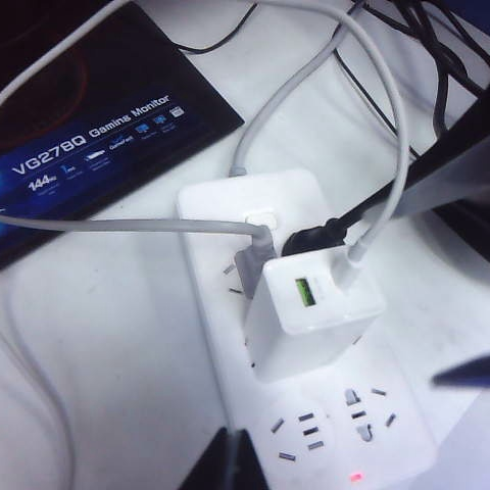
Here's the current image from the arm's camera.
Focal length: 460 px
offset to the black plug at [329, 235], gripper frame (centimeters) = right by 3.2, down by 2.3 and forward by 13.1
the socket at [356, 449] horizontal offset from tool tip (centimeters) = right by 4.4
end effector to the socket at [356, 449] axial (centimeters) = 7.7
